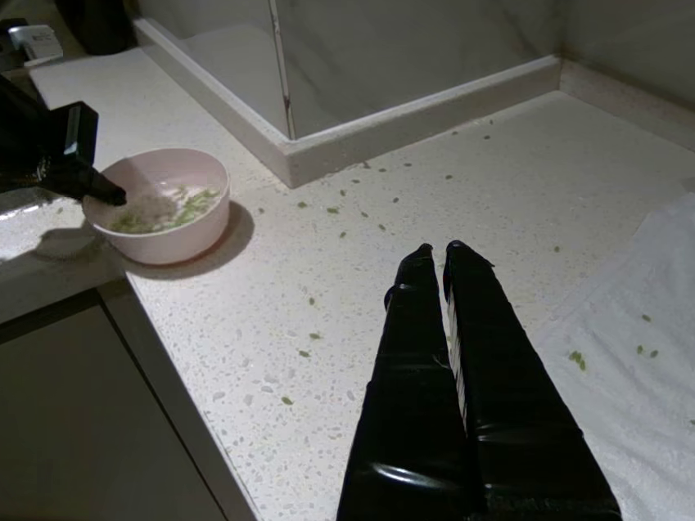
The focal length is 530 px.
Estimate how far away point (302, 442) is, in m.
0.34
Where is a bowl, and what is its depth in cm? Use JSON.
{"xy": [139, 222], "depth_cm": 47.9}
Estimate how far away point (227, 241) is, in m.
0.48
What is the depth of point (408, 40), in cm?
55.0
